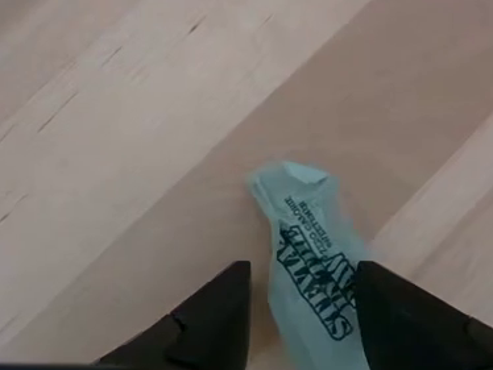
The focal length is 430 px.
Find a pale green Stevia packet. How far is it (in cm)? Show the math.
Pixel: (313, 262)
Edges: (268, 294), (353, 282)
Size in the image = √((353 - 268)² + (294 - 282)²) = 86 px
Actual size ≈ 2.0 cm
Depth = focal length × actual size / size in the image = 430 × 2.0 / 86 = 10.0 cm
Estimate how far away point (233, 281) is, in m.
0.091
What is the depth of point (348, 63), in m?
0.111
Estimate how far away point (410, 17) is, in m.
0.113
